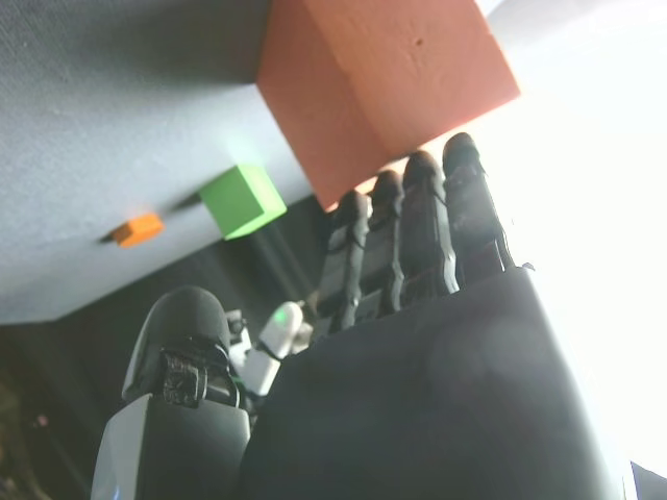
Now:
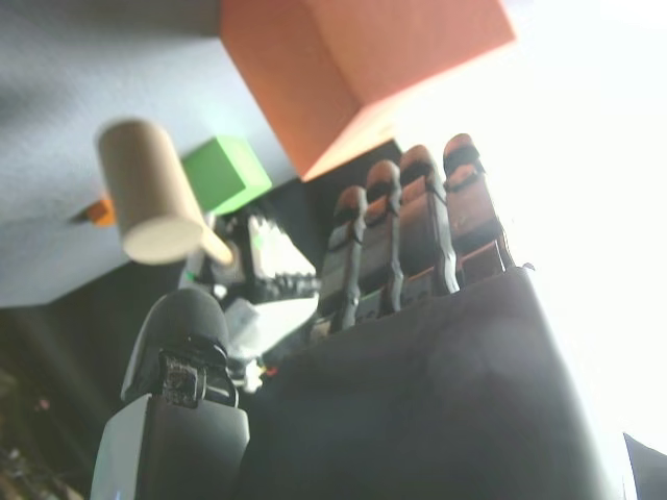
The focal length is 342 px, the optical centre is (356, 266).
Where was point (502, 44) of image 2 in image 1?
[511, 99]
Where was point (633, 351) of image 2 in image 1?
[631, 371]
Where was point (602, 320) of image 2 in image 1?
[601, 340]
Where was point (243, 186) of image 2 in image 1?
[261, 211]
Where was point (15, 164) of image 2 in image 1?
[62, 191]
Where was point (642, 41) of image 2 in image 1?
[632, 78]
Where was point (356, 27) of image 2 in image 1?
[389, 88]
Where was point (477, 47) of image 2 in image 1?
[488, 101]
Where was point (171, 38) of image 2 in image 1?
[215, 84]
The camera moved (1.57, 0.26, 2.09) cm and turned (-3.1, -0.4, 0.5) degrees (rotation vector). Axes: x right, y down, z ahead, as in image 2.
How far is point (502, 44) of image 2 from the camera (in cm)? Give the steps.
Match in image 1: (511, 99)
Lens distortion: small
Without the rotation = (511, 99) rotated by (3.1, 0.4, -0.5) degrees = (517, 73)
Disparity in y = 73 − 44 = 29 px
Pixels from centre = 73 − 266 = -193 px
Depth = (focal length × move down − pixels from centre × move ahead) / disparity = (342 × 0.26 − (-193) × 2.09) / 29 = (88.92 − (-403.37)) / 29 = 492.29 / 29 = 17.0 cm
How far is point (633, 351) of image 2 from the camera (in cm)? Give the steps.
Match in image 1: (631, 371)
Lens distortion: small
Without the rotation = (631, 371) rotated by (3.1, 0.4, -0.5) degrees = (632, 349)
Disparity in y = 349 − 351 = -2 px, too small to triangulate
Depth by eye ≈ 66.5 cm
